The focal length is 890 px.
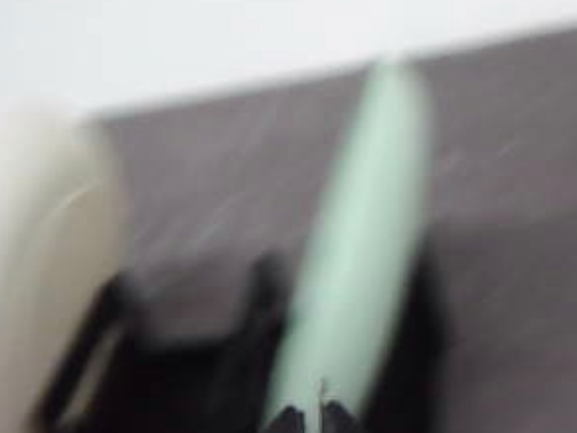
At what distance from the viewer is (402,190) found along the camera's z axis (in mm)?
309

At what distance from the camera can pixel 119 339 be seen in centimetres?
49.8

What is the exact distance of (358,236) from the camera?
0.958 ft

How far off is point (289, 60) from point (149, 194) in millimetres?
192

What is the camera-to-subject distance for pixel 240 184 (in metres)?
0.671

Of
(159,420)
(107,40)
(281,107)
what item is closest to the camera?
(159,420)

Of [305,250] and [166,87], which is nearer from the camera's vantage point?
[305,250]

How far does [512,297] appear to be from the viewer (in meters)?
0.476

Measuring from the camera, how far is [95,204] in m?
0.458

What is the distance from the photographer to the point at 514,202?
0.544 meters

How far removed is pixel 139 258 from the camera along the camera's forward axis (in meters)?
0.629

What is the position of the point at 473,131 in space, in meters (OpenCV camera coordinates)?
(0.130, -0.060, 0.628)

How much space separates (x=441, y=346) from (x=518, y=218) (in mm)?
112

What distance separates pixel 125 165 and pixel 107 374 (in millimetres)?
304

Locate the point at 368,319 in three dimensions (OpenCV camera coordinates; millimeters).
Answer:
(27, 35, 302)

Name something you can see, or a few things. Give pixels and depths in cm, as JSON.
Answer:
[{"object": "white plate", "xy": [8, 333], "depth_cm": 37.6}]

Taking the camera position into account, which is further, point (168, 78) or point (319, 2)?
point (168, 78)

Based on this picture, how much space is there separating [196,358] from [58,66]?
1.476ft
